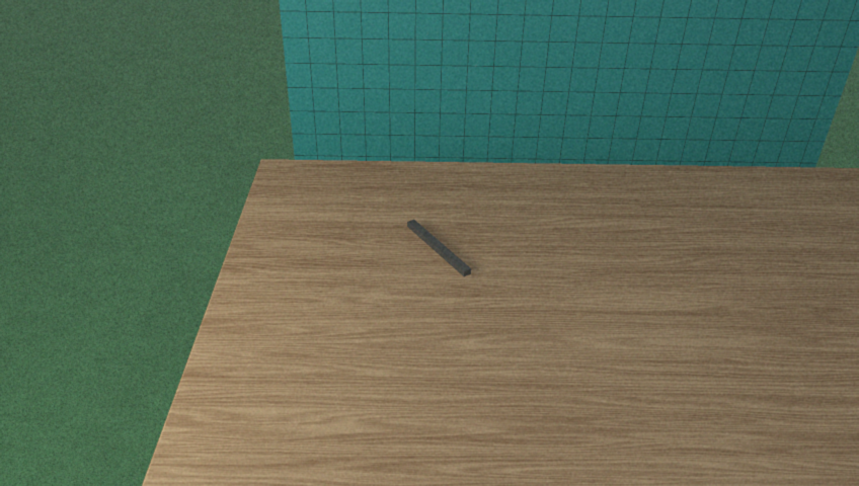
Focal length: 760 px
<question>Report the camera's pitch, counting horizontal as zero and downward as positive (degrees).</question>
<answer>36°</answer>
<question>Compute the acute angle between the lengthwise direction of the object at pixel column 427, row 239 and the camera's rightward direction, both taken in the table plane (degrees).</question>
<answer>56°</answer>
